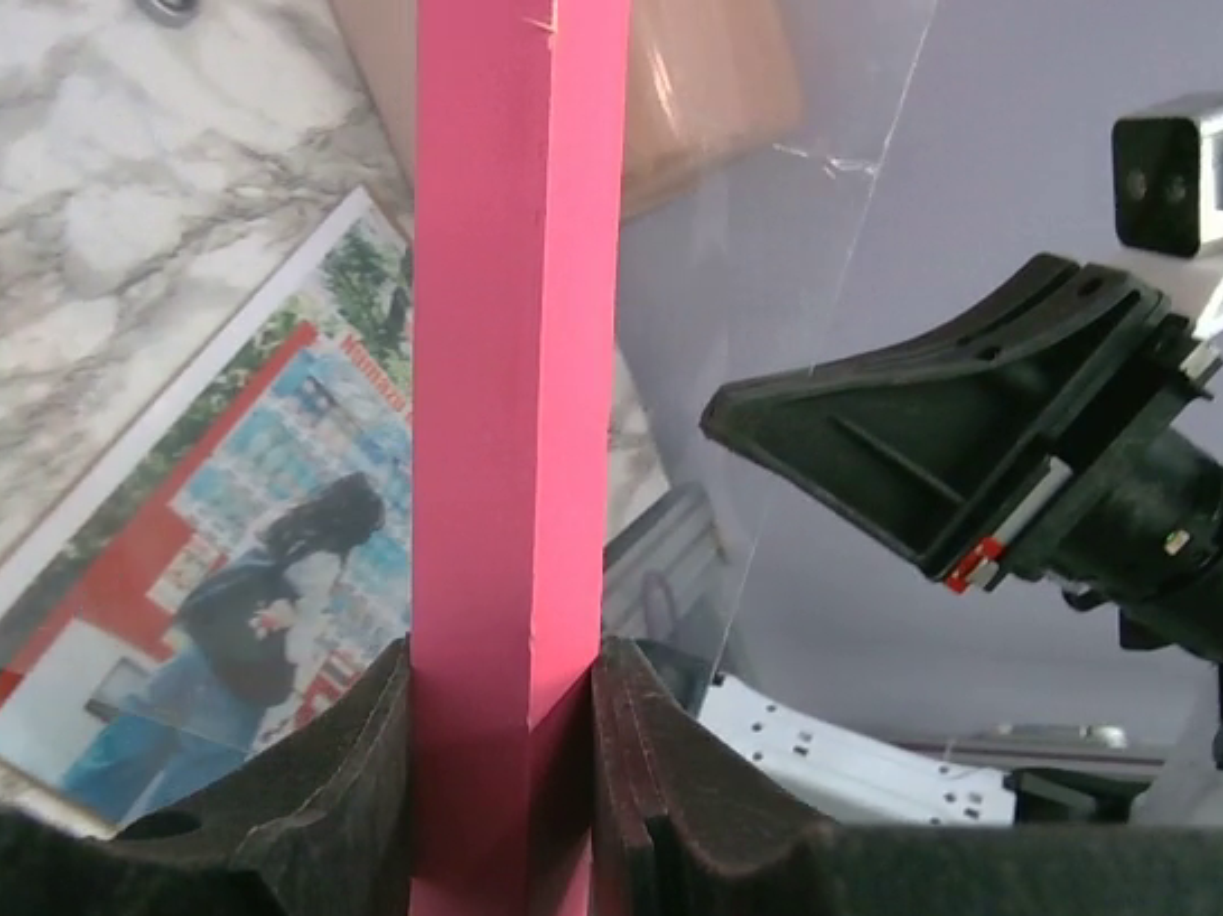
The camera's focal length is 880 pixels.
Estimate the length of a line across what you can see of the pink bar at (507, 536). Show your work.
True span ≈ 2.6 cm
Opposite edges: (414, 536), (603, 538)
Span in pixels = √((603 − 414)² + (538 − 536)²) = 189 px
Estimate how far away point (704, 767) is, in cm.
8.9
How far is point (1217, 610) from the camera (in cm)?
28.1
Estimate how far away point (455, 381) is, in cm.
11.3
